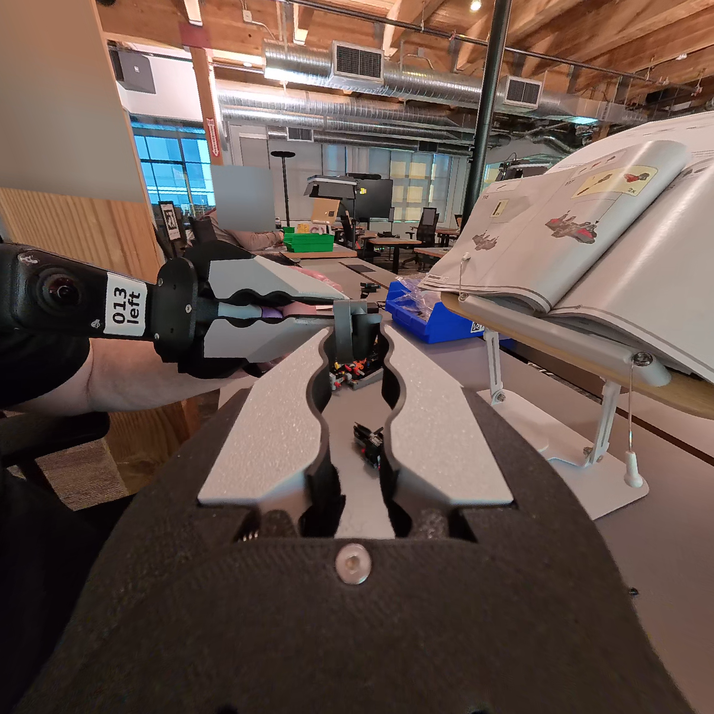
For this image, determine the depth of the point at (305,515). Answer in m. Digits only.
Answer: 0.285
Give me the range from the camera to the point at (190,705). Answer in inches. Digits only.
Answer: 1.4
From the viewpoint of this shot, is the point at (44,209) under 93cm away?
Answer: Yep.
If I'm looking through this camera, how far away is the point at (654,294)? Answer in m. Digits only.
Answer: 0.225
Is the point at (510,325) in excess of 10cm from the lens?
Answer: Yep.
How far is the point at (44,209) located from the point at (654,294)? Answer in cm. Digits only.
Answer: 82.1
